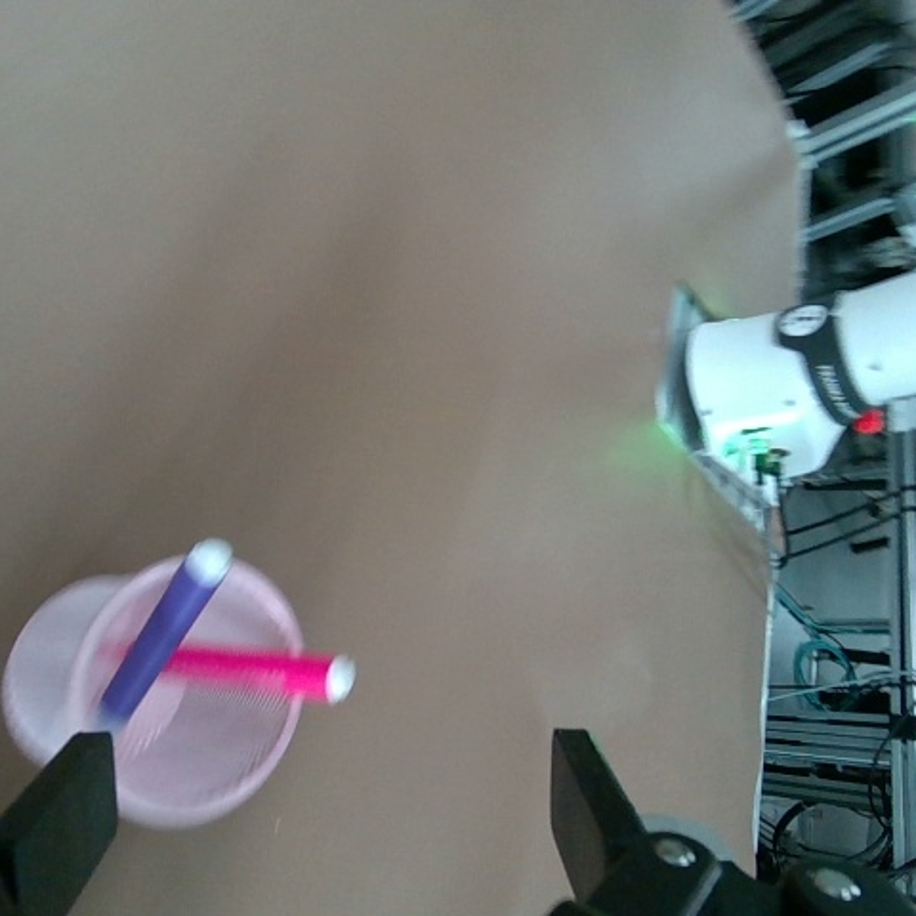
Input: holder visible?
Output: yep
Input: Point to a blue-purple pen.
Output: column 163, row 636
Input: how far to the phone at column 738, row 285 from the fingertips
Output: not in view
